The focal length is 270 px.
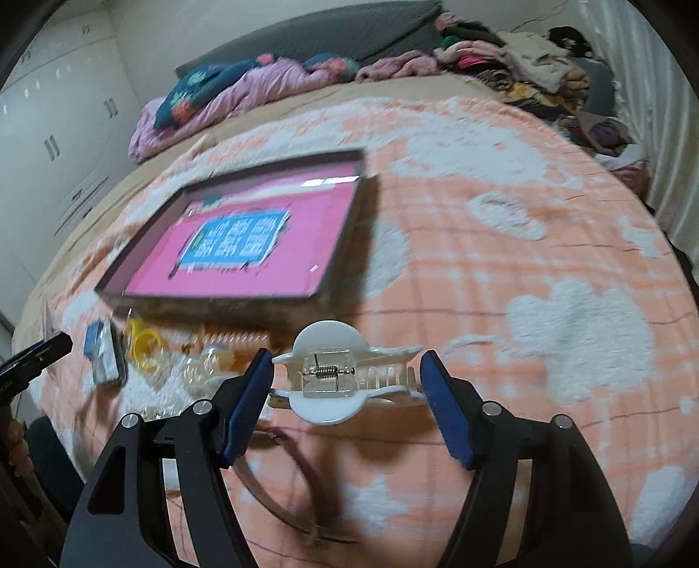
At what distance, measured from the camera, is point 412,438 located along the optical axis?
121 mm

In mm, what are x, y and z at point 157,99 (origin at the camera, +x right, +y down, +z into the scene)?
(-1289, -1276, 1127)

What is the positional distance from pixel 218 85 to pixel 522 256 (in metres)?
1.66

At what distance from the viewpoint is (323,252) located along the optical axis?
228 millimetres

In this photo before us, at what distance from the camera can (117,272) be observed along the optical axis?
9.94 inches

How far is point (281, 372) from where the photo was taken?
0.15m

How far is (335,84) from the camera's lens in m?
1.16

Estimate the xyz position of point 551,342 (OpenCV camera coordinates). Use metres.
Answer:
(0.130, 0.036, 0.132)

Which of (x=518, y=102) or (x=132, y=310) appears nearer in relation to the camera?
(x=132, y=310)

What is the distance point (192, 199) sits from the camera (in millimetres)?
370

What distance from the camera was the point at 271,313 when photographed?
0.529ft

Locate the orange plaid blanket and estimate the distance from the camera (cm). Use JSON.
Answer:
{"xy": [524, 262], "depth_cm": 17.4}

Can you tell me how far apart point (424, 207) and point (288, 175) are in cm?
19.0

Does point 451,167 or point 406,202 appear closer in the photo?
point 406,202

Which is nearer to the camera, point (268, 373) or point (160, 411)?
point (268, 373)

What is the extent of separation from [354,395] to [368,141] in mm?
418

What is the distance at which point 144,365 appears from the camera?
6.98 inches

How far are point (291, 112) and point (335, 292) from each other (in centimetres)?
86.9
